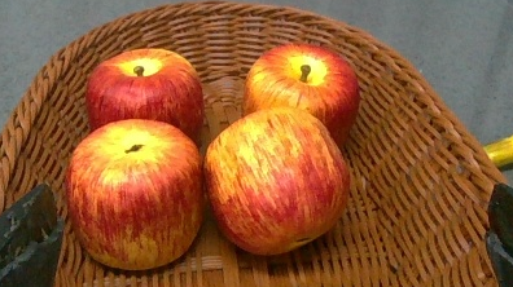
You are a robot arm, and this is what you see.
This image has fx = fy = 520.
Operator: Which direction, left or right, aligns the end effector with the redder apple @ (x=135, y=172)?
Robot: Left.
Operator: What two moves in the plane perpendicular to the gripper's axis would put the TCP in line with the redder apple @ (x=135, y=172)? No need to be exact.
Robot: Left by 2 inches, then down by 3 inches.
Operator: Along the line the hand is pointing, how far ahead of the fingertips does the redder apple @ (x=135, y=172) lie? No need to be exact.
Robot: 4 inches.
